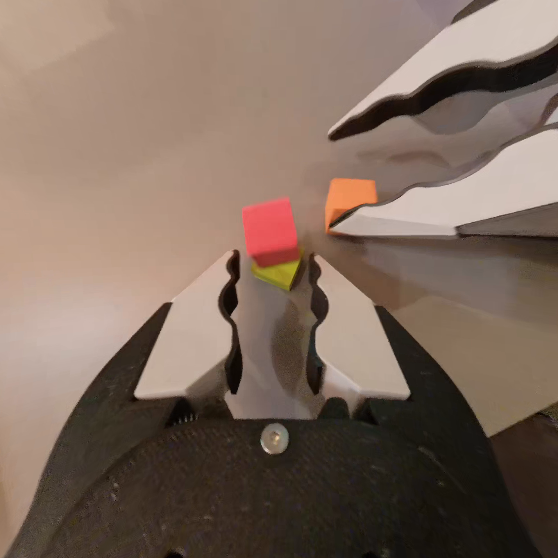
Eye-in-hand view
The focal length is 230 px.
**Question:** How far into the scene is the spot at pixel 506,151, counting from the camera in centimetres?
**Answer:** 8.4 cm.

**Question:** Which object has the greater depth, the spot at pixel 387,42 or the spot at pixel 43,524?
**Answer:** The spot at pixel 387,42.

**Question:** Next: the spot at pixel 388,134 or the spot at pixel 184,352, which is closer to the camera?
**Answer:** The spot at pixel 184,352.

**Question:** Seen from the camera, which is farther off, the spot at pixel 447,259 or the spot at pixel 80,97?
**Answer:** The spot at pixel 80,97.

